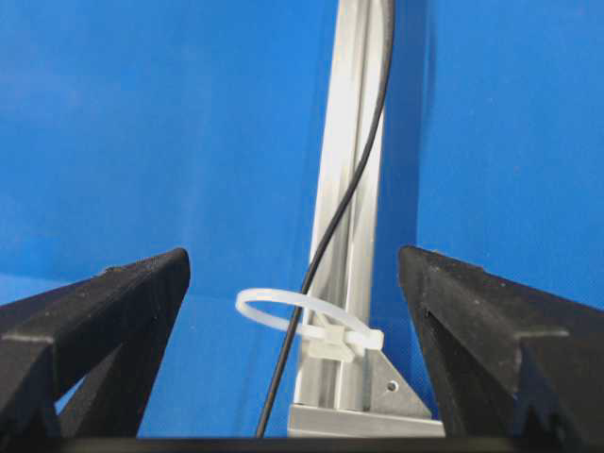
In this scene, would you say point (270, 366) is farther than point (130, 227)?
No

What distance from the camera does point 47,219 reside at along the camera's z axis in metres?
0.323

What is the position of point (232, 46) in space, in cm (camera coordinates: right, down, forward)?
(-3.8, -11.1, 36.1)

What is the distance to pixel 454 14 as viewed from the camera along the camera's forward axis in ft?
1.195

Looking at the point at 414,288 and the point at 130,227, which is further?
the point at 130,227

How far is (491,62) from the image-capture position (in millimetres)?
351

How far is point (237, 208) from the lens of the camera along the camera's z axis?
0.322 m

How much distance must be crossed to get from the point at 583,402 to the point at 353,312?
205 millimetres

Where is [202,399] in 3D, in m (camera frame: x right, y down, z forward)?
(-0.045, 0.077, 0.286)

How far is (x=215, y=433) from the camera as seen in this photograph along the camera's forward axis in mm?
280

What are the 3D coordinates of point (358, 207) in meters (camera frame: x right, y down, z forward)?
(0.029, -0.013, 0.292)

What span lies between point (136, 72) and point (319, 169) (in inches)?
4.89

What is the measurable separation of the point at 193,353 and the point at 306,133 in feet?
0.434

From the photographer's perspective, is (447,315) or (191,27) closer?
(447,315)

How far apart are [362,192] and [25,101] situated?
0.203 m

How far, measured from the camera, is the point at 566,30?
0.358 metres

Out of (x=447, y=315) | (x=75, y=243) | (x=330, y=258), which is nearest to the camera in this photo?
(x=447, y=315)

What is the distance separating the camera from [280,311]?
300 millimetres

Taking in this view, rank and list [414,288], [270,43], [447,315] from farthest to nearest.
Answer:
[270,43] > [414,288] > [447,315]

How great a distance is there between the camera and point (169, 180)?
1.081ft

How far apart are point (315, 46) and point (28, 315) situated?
11.72 inches

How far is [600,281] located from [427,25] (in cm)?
17.5

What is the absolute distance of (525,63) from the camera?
350 millimetres
